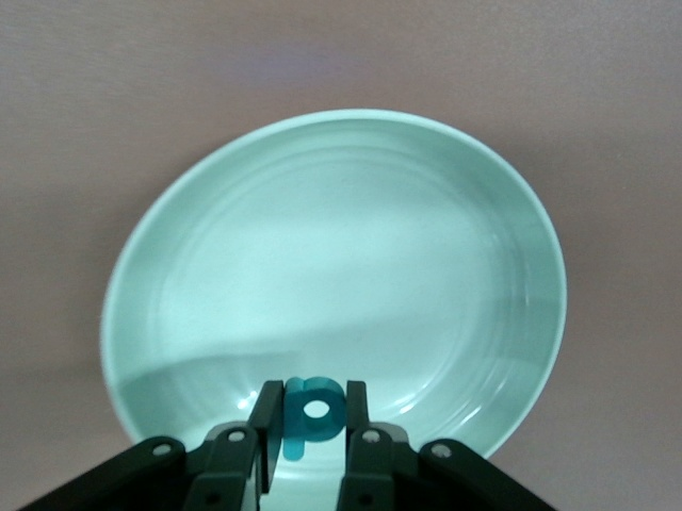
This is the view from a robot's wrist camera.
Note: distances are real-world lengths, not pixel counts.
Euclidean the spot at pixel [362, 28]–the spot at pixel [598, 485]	31.4 cm
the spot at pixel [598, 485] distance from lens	27.3 cm
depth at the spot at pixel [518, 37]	17.1 cm
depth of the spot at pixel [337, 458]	21.8 cm
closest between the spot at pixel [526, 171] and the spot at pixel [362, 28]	the spot at pixel [362, 28]
